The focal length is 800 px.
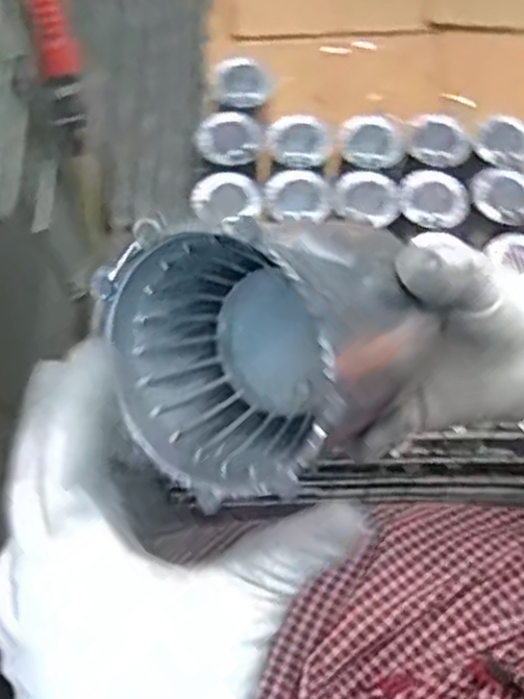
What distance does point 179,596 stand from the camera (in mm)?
258

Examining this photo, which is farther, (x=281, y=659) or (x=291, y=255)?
(x=281, y=659)

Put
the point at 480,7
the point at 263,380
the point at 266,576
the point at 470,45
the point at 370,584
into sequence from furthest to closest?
1. the point at 480,7
2. the point at 470,45
3. the point at 370,584
4. the point at 263,380
5. the point at 266,576

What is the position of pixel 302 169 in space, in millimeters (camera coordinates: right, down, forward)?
(57, -247, 1105)

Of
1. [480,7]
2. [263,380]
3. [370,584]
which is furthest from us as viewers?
[480,7]

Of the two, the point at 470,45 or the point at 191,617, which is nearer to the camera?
the point at 191,617

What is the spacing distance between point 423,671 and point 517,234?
0.74 m

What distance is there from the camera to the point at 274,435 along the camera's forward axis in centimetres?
30.1

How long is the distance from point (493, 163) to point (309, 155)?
0.839 feet

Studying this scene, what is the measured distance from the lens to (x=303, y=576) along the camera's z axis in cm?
25.6

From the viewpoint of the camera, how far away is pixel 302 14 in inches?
59.64

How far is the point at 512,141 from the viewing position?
115.1cm

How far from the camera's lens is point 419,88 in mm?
1282

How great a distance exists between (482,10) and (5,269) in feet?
4.71

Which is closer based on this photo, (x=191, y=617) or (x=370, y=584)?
(x=191, y=617)

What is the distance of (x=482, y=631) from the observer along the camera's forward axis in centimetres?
45.0

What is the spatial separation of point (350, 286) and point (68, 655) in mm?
152

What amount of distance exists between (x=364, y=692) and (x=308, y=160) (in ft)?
2.60

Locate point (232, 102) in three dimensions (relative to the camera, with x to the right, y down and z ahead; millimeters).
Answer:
(-40, -346, 1133)

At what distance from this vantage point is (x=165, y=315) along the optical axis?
30.8cm

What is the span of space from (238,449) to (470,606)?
235 millimetres

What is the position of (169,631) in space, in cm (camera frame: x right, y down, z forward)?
(-2.9, 9.0, 25.6)

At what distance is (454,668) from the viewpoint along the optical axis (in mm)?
446
